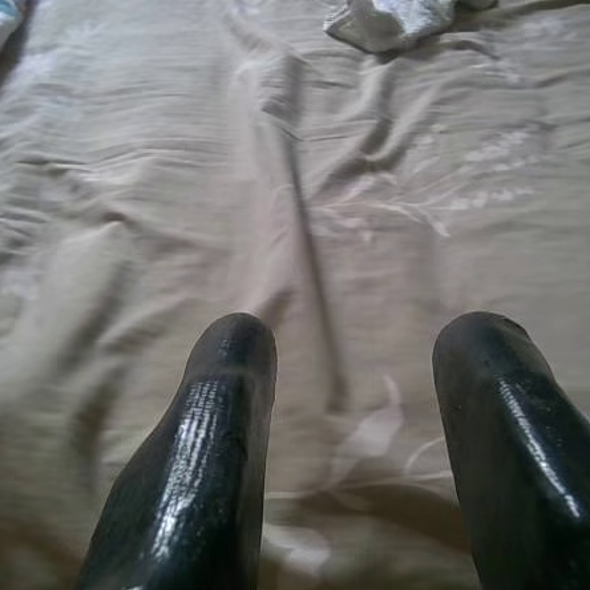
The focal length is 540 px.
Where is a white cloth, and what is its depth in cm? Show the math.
Pixel: (372, 25)
Edges: (324, 26), (447, 26)
Apparent size = 447 - 324 = 123 px
True size ≈ 12.2 cm
Distance from the camera = focal length × true size / apparent size = 540 × 12.2 / 123 = 53.6 cm
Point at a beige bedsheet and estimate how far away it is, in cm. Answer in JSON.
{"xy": [162, 166], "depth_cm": 41.8}
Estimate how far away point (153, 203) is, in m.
0.390
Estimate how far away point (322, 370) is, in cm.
28.1
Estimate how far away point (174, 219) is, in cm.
37.7
